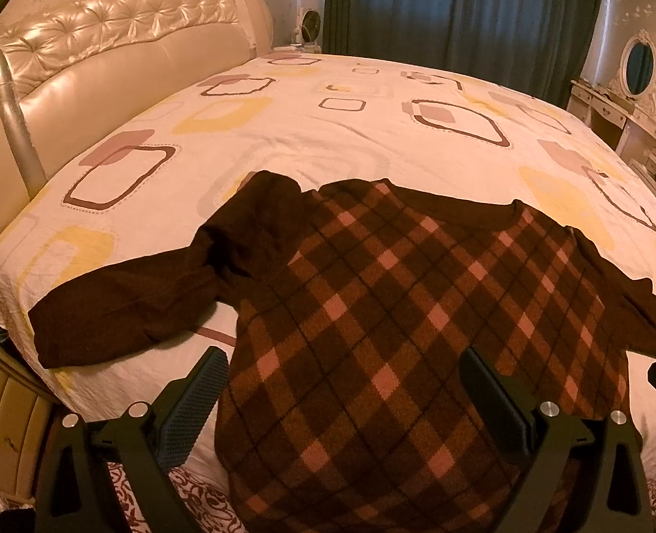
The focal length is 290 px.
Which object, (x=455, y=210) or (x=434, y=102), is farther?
(x=434, y=102)

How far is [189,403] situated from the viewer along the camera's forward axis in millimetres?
76

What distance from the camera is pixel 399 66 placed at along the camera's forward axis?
1.078 m

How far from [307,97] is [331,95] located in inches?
2.53

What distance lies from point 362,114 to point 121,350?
58.1cm

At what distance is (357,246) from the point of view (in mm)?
272

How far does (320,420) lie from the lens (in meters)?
0.167

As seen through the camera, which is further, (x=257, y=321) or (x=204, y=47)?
(x=204, y=47)

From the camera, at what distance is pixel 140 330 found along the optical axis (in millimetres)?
202

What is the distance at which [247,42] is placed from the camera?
107.0cm

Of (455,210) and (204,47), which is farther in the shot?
(204,47)

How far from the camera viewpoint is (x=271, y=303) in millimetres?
228

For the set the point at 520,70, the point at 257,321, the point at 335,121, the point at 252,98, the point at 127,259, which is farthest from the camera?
the point at 520,70

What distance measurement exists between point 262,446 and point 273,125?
0.525 metres

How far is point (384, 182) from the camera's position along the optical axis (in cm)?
33.8

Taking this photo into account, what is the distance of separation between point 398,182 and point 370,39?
2.663 metres

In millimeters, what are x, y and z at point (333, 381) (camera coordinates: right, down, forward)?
(3, 78, 184)

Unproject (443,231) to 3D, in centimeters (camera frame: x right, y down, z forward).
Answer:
(12.2, -3.8, 28.6)

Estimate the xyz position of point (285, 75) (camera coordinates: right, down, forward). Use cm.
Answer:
(-16.1, -68.3, 85.2)

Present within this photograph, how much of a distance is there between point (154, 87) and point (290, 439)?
1.049m

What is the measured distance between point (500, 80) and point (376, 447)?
121.22 inches

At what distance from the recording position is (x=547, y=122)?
70.9 centimetres

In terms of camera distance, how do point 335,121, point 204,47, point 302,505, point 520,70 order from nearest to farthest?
point 302,505, point 335,121, point 204,47, point 520,70
